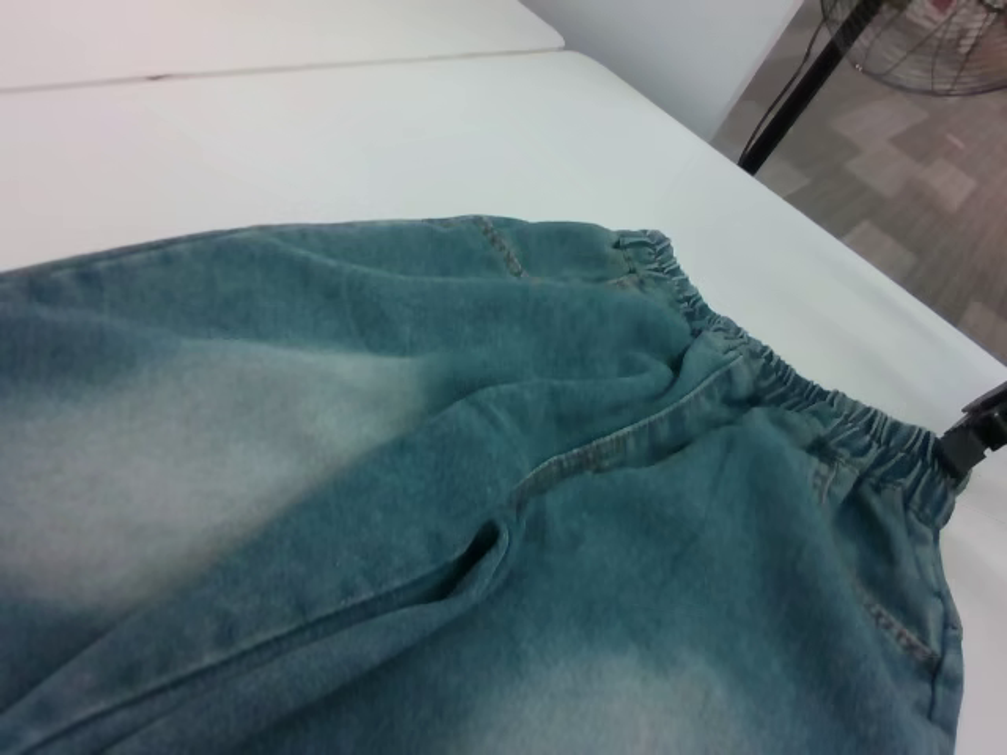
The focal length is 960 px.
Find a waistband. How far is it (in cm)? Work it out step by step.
Location: (892, 452)
Edge pixels: (623, 254), (953, 498)
Apparent size = √((953 - 623)² + (498 - 254)²) = 410 px
True size ≈ 21.7 cm
Depth = focal length · true size / apparent size = 960 · 21.7 / 410 = 50.8 cm
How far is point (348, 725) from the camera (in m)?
0.27
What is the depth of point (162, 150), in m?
0.45
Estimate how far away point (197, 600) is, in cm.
25.3
